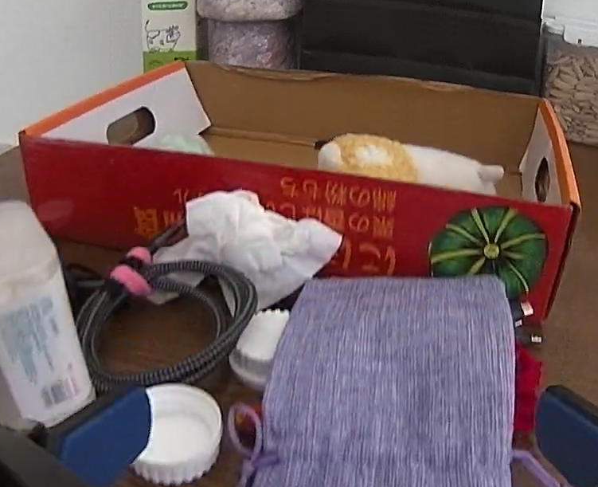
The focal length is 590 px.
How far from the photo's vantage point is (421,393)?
21.1cm

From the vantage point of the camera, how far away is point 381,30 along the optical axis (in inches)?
23.52

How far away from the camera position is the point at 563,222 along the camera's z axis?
262 mm

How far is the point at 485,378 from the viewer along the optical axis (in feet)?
0.67

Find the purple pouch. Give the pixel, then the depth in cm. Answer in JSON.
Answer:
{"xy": [392, 399], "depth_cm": 21.4}

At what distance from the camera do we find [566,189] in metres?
0.28

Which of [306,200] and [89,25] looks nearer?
[306,200]

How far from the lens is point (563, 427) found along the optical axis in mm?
107

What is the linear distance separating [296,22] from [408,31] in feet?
0.50

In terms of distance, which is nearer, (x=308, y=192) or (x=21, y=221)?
(x=21, y=221)

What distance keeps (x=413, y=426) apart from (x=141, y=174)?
204 mm

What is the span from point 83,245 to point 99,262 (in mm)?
26

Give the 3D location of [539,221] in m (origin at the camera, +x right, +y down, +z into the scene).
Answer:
(0.114, -0.010, 0.265)

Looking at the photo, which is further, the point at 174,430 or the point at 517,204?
the point at 517,204

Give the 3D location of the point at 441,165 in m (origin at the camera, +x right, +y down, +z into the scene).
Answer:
(0.089, -0.049, 0.360)

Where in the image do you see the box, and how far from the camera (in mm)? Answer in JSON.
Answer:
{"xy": [238, 170], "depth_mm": 301}

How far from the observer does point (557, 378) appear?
25.7 centimetres

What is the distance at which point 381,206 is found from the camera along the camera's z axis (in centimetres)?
28.6

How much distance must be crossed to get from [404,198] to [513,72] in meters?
0.36
